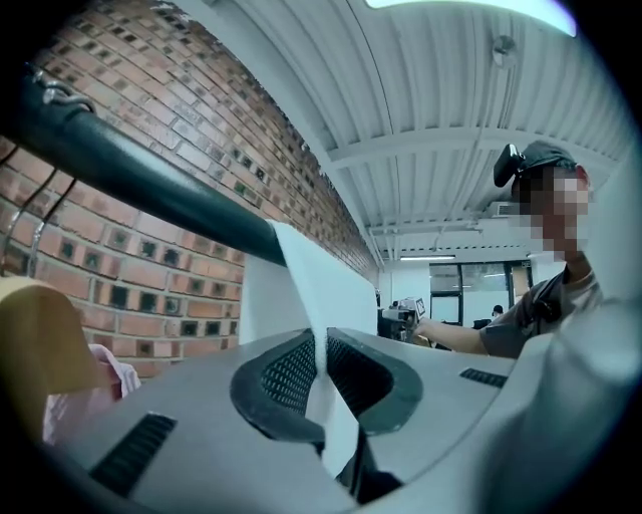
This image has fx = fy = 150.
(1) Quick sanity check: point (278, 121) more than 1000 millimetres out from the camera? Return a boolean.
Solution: False
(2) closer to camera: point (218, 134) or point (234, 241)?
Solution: point (234, 241)
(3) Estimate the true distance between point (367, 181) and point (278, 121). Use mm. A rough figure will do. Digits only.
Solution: 1396
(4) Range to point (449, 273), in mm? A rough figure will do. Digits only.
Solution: 3398
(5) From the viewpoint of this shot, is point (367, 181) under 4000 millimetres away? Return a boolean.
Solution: True
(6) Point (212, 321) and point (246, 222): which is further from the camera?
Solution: point (212, 321)
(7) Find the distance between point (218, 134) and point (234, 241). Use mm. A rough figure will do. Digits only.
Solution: 603
